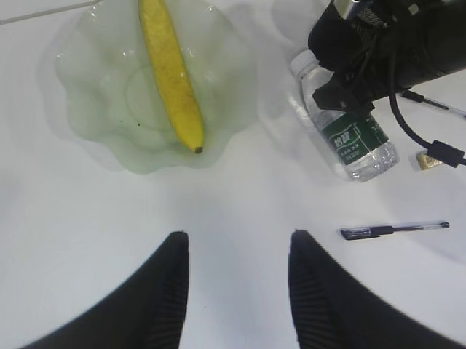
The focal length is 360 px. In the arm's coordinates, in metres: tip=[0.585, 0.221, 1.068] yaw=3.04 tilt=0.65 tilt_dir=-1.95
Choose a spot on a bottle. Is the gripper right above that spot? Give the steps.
Bottle: at (350, 134)
Where the gripper would land: (183, 256)
Offset right in the picture ~ 0.187 m
Offset up in the picture ~ 0.140 m
Picture right, in the arm's axes = (cos(yaw), sin(yaw)) = (cos(3.04), sin(3.04)) = (-0.995, 0.101)
Picture up, in the arm's axes = (-sin(yaw), cos(yaw)) = (-0.101, -0.995)
Move = offset right * picture right + offset up * picture up = 0.187 * (-0.995, 0.101) + 0.140 * (-0.101, -0.995) = (-0.200, -0.120) m
Goal = tip + move = (0.585, 0.221) + (-0.200, -0.120) = (0.385, 0.101) m
Length of the move = sqrt((-0.200)**2 + (-0.120)**2) = 0.233 m
Lined up (within 0.02 m)? 0.233 >= 0.02, so no
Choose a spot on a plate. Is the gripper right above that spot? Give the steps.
Plate: at (95, 102)
Where the gripper would land: (183, 256)
Offset right in the picture ~ -0.105 m
Offset up in the picture ~ 0.166 m
Picture right, in the arm's axes = (cos(yaw), sin(yaw)) = (cos(3.04), sin(3.04)) = (-0.995, 0.101)
Picture up, in the arm's axes = (-sin(yaw), cos(yaw)) = (-0.101, -0.995)
Move = offset right * picture right + offset up * picture up = -0.105 * (-0.995, 0.101) + 0.166 * (-0.101, -0.995) = (0.088, -0.176) m
Goal = tip + move = (0.585, 0.221) + (0.088, -0.176) = (0.673, 0.045) m
Length of the move = sqrt(0.088**2 + (-0.176)**2) = 0.197 m
Lined up (within 0.02 m)? 0.197 >= 0.02, so no
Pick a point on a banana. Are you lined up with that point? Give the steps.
Banana: at (172, 73)
Where the gripper would land: (183, 256)
Offset right in the picture ~ -0.023 m
Offset up in the picture ~ 0.206 m
Picture right, in the arm's axes = (cos(yaw), sin(yaw)) = (cos(3.04), sin(3.04)) = (-0.995, 0.101)
Picture up, in the arm's axes = (-sin(yaw), cos(yaw)) = (-0.101, -0.995)
Move = offset right * picture right + offset up * picture up = -0.023 * (-0.995, 0.101) + 0.206 * (-0.101, -0.995) = (0.002, -0.207) m
Goal = tip + move = (0.585, 0.221) + (0.002, -0.207) = (0.587, 0.014) m
Length of the move = sqrt(0.002**2 + (-0.207)**2) = 0.207 m
Lined up (within 0.02 m)? 0.207 >= 0.02, so no
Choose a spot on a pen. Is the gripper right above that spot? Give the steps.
Pen: at (393, 230)
Where the gripper would land: (183, 256)
Offset right in the picture ~ 0.262 m
Offset up in the picture ~ 0.035 m
Picture right, in the arm's axes = (cos(yaw), sin(yaw)) = (cos(3.04), sin(3.04)) = (-0.995, 0.101)
Picture up, in the arm's axes = (-sin(yaw), cos(yaw)) = (-0.101, -0.995)
Move = offset right * picture right + offset up * picture up = 0.262 * (-0.995, 0.101) + 0.035 * (-0.101, -0.995) = (-0.264, -0.008) m
Goal = tip + move = (0.585, 0.221) + (-0.264, -0.008) = (0.321, 0.213) m
Length of the move = sqrt((-0.264)**2 + (-0.008)**2) = 0.264 m
Lined up (within 0.02 m)? 0.264 >= 0.02, so no
